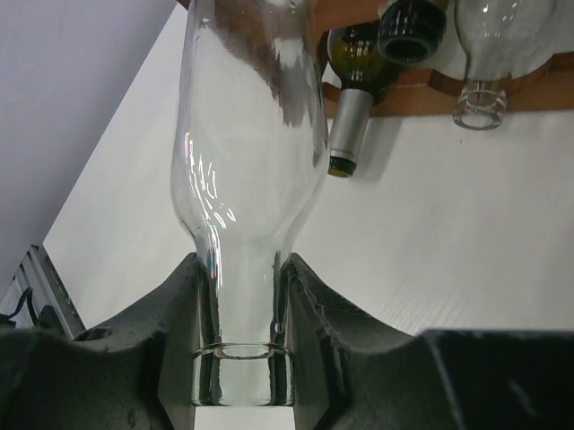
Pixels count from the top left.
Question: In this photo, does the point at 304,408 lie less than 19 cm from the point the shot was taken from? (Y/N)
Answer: Y

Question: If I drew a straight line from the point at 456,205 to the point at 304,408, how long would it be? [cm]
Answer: Somewhere around 22.9 cm.

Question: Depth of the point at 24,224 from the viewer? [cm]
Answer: It's 72.2 cm away.

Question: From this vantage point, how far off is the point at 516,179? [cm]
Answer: Estimated at 27.3 cm.

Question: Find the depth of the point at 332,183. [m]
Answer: Close to 0.361 m.

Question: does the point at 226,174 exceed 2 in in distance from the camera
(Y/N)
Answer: Y

